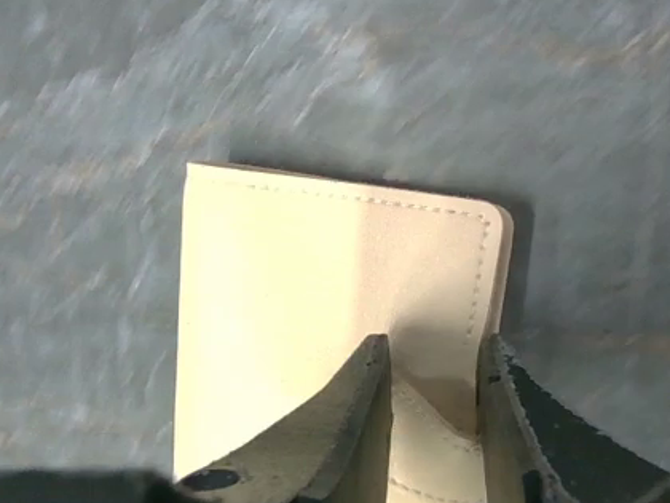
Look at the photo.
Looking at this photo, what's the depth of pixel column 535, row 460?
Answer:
7.8 centimetres
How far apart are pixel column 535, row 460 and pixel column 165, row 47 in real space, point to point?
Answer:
14.3 centimetres
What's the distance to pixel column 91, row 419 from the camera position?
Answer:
20.8 centimetres
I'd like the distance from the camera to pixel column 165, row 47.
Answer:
18.2 centimetres
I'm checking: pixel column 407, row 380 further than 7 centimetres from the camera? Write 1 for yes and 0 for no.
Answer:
1
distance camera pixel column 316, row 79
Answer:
16.4 centimetres
